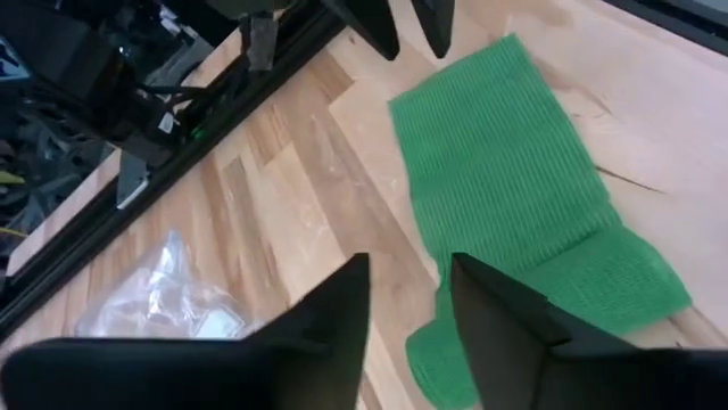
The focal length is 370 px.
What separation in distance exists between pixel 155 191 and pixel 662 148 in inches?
17.54

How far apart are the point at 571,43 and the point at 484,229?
131 mm

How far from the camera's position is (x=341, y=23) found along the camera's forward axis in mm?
359

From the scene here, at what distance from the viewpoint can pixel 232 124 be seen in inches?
15.31

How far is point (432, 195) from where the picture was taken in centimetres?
23.4

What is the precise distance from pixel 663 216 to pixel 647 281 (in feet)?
0.164

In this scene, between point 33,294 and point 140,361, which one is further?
point 33,294

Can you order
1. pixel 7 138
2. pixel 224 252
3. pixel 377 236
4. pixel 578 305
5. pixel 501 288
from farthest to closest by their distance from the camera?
pixel 7 138 → pixel 224 252 → pixel 377 236 → pixel 578 305 → pixel 501 288

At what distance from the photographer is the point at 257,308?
27.4 centimetres

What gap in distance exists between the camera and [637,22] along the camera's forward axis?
0.691 feet

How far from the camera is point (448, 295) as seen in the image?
0.668ft

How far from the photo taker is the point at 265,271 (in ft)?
0.935

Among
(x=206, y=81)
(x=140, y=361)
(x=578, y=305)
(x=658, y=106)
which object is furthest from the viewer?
(x=206, y=81)

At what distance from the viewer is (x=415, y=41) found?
303 mm

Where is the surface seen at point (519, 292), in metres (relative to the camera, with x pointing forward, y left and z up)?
(0.077, -0.032, -0.018)

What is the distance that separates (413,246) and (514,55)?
14.4 cm

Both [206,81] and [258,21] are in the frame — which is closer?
[258,21]

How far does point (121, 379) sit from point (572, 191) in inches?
8.08

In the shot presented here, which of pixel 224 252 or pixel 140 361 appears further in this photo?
pixel 224 252

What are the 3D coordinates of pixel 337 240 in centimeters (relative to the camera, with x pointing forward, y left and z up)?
(26.1, 2.1, -2.3)

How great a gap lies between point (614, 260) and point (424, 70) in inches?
7.75

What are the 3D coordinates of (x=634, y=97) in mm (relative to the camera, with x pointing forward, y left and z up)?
(196, -143, 60)

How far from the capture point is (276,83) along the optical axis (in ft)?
1.226
